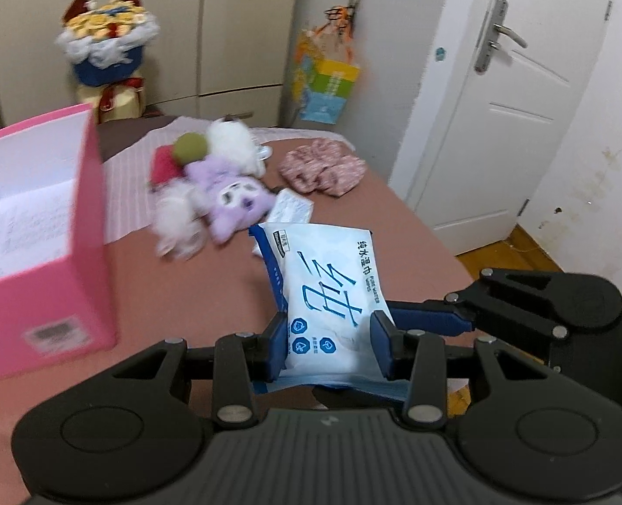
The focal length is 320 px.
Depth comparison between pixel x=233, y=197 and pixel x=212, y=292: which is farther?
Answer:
pixel x=233, y=197
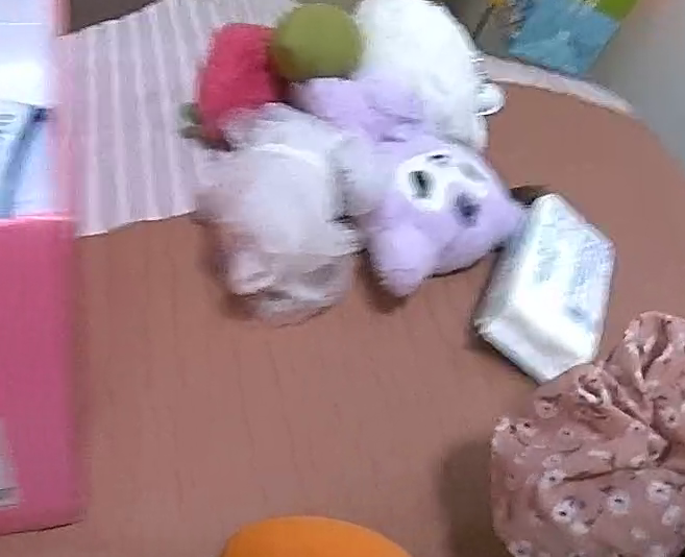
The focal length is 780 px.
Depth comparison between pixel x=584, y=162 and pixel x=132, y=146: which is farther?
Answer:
pixel x=584, y=162
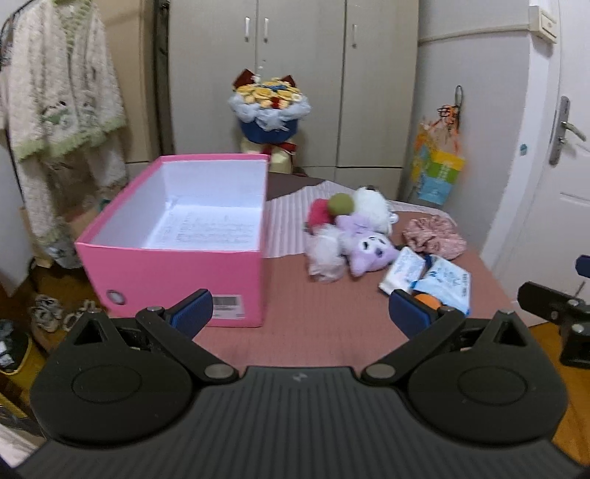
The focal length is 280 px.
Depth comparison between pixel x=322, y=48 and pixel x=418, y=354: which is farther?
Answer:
pixel x=322, y=48
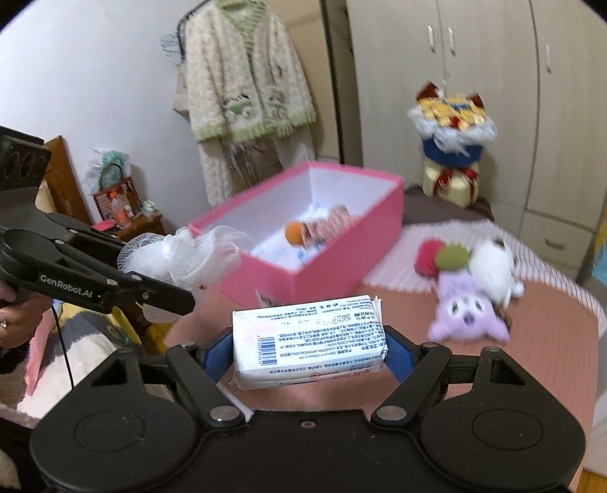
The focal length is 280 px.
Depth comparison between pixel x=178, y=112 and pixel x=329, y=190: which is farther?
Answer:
pixel x=178, y=112
